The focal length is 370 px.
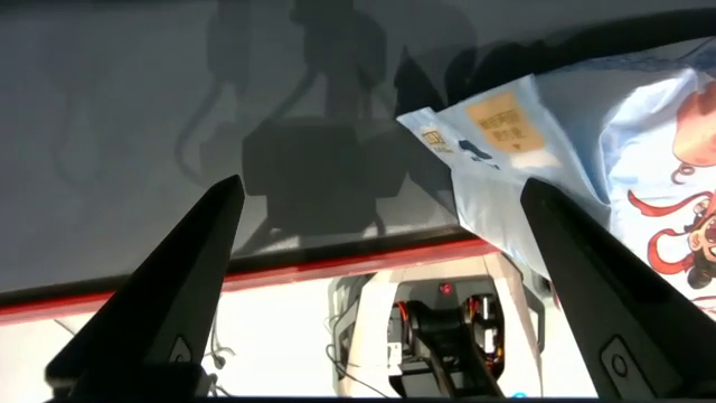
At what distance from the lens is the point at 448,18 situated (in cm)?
19.6

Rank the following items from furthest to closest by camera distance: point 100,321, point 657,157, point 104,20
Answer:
point 104,20
point 657,157
point 100,321

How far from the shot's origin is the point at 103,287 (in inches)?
7.73

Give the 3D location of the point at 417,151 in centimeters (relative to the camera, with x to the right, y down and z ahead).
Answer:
(3.3, -3.1, 20.3)

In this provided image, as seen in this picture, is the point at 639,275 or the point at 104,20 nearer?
the point at 639,275

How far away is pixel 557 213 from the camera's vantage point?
0.344 ft

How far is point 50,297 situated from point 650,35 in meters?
0.356

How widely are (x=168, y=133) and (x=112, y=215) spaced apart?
0.052m

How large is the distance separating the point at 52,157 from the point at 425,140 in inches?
7.59

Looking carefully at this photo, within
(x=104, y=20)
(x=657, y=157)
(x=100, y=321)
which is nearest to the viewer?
(x=100, y=321)

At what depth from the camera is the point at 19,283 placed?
0.629ft

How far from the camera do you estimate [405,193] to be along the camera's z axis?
205 millimetres

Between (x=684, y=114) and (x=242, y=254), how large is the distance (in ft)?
0.617

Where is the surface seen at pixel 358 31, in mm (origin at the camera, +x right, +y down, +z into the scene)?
(0, -93, 193)

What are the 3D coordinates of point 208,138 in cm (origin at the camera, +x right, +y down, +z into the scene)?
(-7.8, -3.7, 19.3)

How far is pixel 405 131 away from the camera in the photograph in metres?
0.201

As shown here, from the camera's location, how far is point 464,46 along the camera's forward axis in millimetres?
198

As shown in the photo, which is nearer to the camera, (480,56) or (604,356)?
(604,356)

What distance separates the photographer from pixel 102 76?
0.609 ft

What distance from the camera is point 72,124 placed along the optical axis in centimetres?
18.7

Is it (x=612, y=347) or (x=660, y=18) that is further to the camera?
(x=660, y=18)

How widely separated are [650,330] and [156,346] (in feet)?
0.314

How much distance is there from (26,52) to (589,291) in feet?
0.848
